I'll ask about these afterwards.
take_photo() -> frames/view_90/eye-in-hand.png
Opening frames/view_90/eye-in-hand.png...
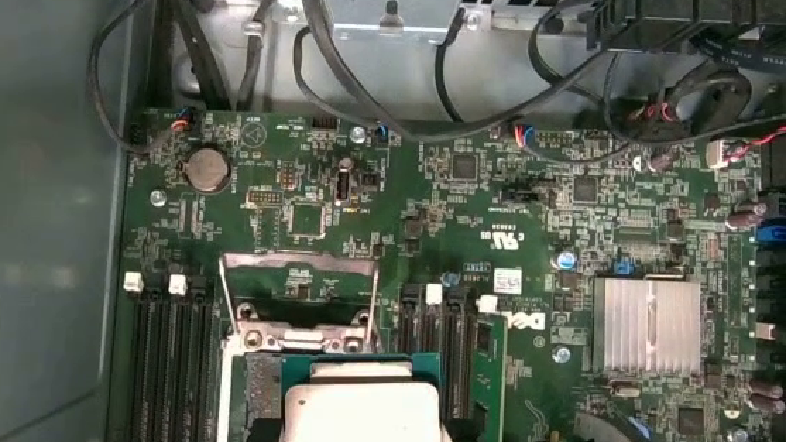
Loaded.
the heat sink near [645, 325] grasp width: 47 millimeters
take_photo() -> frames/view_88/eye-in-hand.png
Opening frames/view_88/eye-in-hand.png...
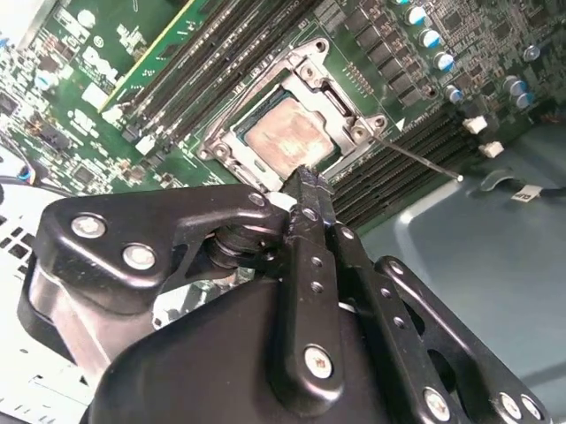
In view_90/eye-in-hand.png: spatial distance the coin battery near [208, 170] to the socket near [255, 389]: 104 millimeters
